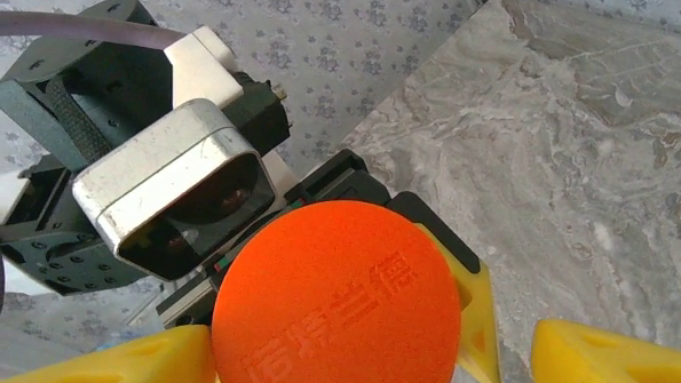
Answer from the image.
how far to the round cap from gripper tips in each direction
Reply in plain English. 0.3 in left, 0.3 in up and 0.2 in back to reach the round cap.
